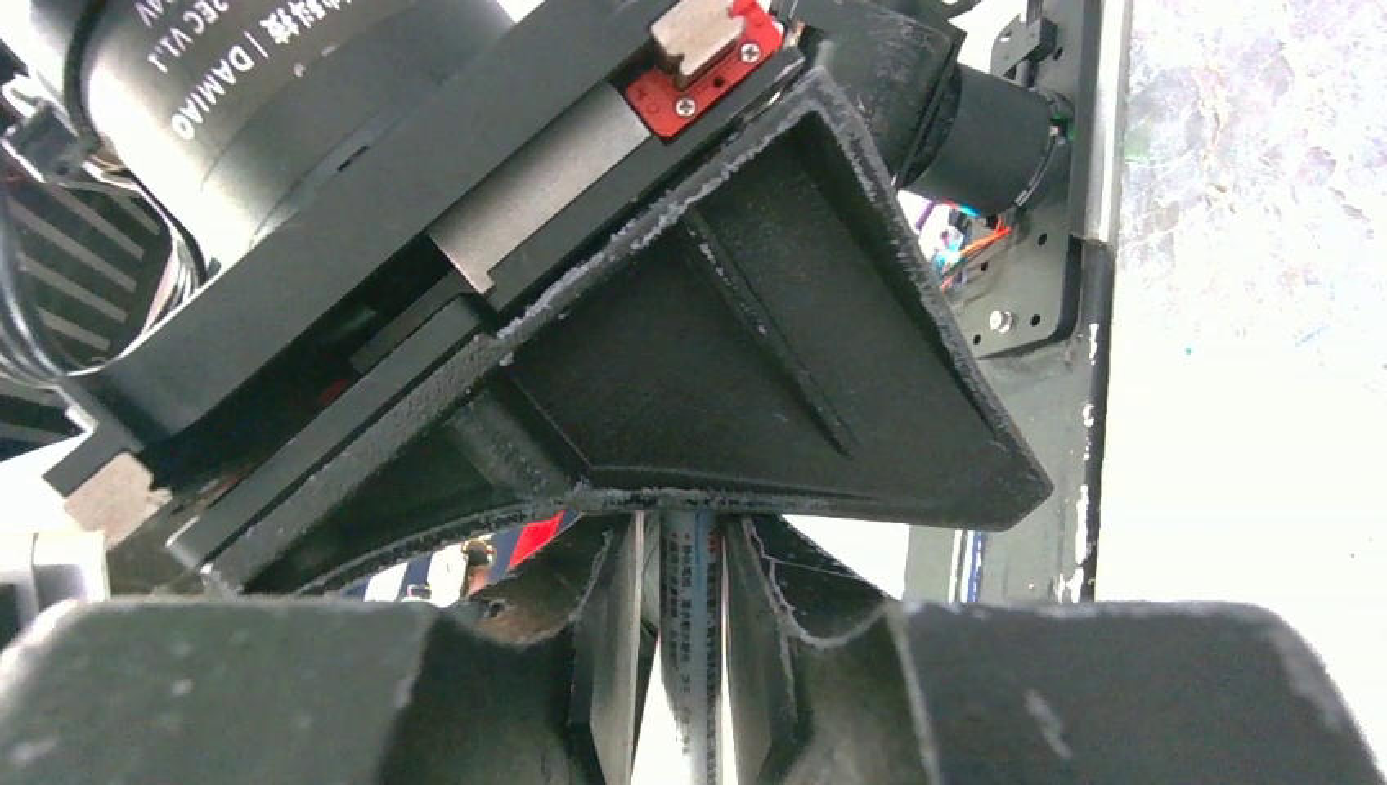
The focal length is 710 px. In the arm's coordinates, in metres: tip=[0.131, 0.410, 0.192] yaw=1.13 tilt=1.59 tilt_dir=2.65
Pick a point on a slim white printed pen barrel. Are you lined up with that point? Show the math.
Slim white printed pen barrel: at (687, 614)
Spot straight below the gripper: (1295, 613)
Offset right in the image ≈ 0.009 m (measured in the arm's xy plane; from this camera angle, the point appears left of the landing spot)
Offset up in the image ≈ -0.036 m
Image right, in the arm's axes = (cos(yaw), sin(yaw)) = (cos(1.13), sin(1.13)) = (0.427, 0.904)
Image up, in the arm's axes = (-sin(yaw), cos(yaw)) = (-0.904, 0.427)
Move = offset right × image right + offset up × image up = 0.009 × (0.427, 0.904) + (-0.036) × (-0.904, 0.427) = (0.036, -0.007) m
Goal = tip + move = (0.131, 0.410) + (0.036, -0.007) = (0.167, 0.403) m
Distance to move = √(0.036² + (-0.007)²) = 0.037 m
Lined up (within 0.02 m)? 0.037 ≥ 0.02, so no
